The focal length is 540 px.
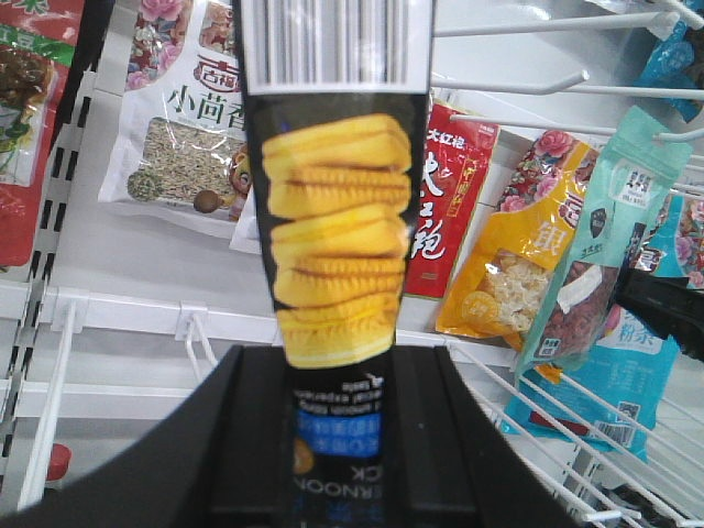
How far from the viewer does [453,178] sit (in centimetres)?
58.7

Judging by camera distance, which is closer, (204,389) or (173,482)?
(173,482)

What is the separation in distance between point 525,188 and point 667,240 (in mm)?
209

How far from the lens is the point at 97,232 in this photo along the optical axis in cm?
49.9

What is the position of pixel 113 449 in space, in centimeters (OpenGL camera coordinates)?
(-23.3, -21.5, -56.9)

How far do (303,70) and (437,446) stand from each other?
0.060m

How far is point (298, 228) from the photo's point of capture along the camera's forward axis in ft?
0.281

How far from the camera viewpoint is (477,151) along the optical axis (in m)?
0.593

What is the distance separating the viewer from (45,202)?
1.572 ft

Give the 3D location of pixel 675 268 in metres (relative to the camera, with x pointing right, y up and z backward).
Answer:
(0.435, -0.035, -0.705)

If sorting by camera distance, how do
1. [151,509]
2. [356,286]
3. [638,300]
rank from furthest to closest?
[638,300] > [356,286] > [151,509]

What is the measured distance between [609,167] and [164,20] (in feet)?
1.099

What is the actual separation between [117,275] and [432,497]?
0.493 meters

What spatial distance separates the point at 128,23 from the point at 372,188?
427mm

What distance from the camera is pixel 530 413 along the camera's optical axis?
0.766 meters

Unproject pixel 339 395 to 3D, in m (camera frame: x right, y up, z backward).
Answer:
(0.000, -0.027, -0.096)

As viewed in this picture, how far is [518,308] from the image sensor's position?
26.67 inches

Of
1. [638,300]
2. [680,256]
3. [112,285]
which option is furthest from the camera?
[680,256]

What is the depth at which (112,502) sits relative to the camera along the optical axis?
65 mm

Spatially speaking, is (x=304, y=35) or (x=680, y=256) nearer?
(x=304, y=35)

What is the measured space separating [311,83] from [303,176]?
1.4 cm

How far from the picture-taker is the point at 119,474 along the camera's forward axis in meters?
0.070
